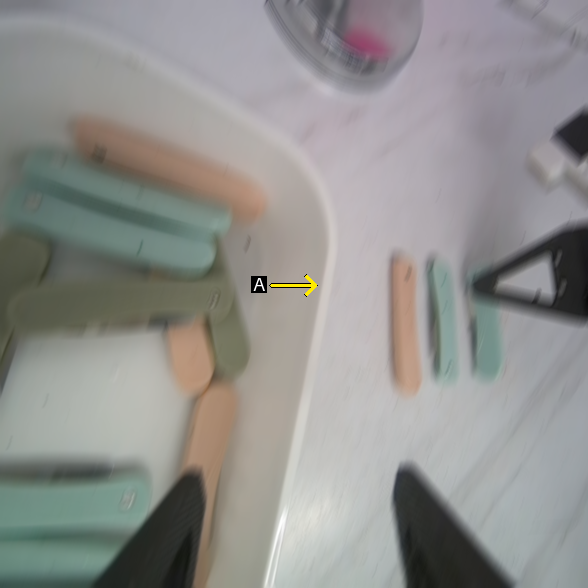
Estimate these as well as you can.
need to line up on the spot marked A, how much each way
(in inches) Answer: 0.6 right / 0.7 up
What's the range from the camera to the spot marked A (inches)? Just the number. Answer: 6.4
